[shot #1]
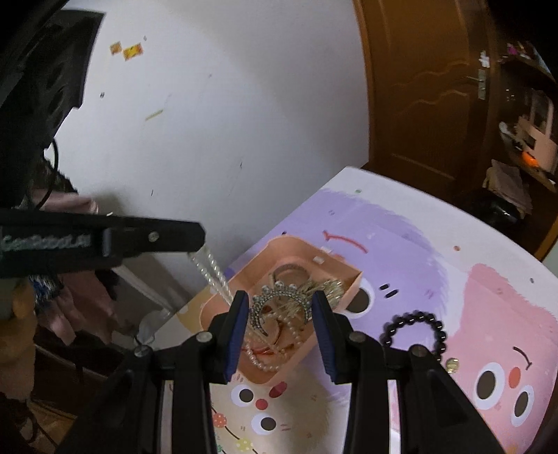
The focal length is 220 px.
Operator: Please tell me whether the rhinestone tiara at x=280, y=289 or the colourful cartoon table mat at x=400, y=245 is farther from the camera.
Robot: The colourful cartoon table mat
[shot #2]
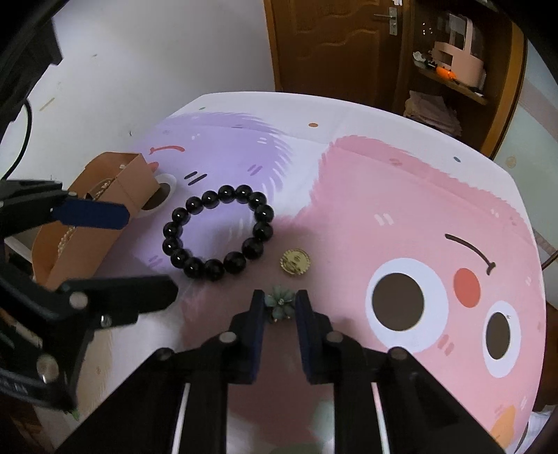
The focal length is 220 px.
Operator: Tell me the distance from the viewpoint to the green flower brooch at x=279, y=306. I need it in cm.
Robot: 12.5 cm
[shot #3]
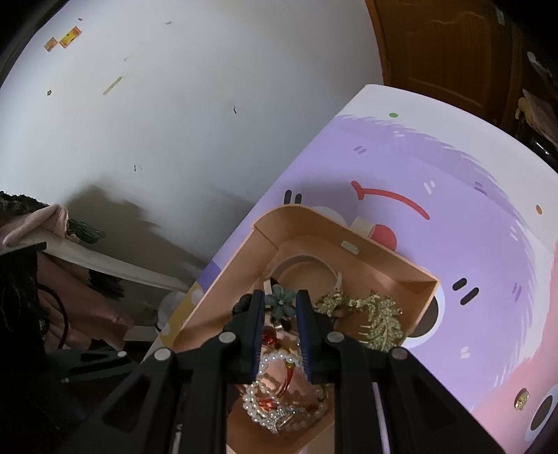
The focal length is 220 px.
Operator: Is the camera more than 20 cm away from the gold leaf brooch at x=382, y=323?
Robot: Nope
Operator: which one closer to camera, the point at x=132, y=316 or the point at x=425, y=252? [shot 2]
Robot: The point at x=132, y=316
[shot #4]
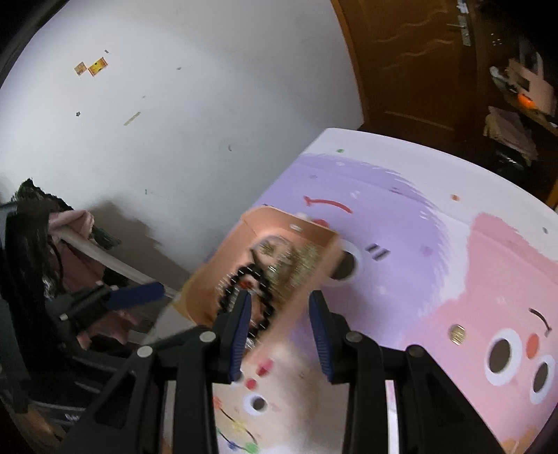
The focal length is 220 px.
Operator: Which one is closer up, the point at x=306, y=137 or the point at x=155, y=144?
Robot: The point at x=155, y=144
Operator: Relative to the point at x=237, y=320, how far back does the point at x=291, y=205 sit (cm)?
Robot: 24.3 cm
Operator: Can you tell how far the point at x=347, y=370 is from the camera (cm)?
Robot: 6.4 cm
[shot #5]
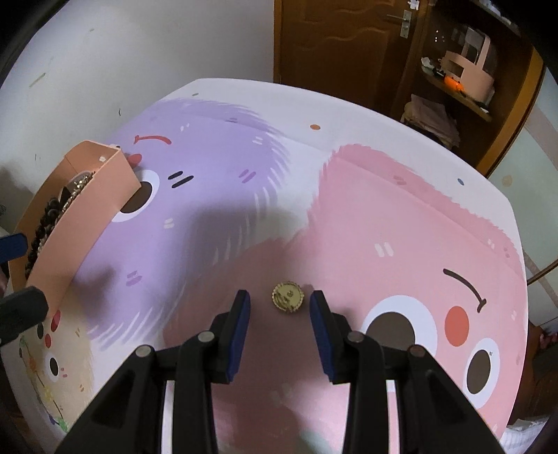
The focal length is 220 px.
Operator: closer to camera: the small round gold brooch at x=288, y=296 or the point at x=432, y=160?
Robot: The small round gold brooch at x=288, y=296
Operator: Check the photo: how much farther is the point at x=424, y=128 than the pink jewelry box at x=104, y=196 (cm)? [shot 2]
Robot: 10.2 cm
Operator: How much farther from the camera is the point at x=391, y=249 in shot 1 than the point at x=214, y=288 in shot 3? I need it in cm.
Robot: 14.8 cm
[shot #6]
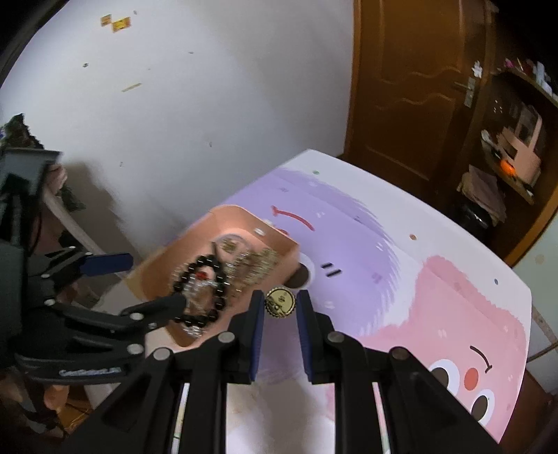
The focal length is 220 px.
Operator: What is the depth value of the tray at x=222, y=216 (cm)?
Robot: 30.0 cm
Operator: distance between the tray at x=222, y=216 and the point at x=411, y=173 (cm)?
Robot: 148.9 cm
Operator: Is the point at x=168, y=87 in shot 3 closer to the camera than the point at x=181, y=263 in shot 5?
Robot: Nope
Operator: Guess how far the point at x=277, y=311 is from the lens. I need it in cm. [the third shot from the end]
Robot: 21.9 cm
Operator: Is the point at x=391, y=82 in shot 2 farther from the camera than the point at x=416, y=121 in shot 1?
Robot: Nope
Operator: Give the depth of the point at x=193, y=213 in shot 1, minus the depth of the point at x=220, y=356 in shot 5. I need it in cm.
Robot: 71.5 cm
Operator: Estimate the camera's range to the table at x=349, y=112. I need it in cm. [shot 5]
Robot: 25.3 cm
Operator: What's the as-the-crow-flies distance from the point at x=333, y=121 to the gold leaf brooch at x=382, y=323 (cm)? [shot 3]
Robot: 25.3 cm
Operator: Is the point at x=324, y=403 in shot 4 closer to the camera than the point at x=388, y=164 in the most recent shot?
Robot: Yep
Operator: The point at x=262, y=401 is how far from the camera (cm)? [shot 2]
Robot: 9.7 cm
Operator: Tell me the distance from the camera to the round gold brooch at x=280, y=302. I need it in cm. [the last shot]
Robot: 12.9 cm
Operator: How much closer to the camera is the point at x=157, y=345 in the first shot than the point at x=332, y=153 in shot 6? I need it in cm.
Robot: 122.8 cm
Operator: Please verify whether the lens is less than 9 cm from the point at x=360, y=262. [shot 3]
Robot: Nope
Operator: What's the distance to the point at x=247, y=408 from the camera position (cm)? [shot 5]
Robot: 9.5 cm
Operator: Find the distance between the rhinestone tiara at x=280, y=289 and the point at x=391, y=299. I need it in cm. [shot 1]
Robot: 19.6 cm
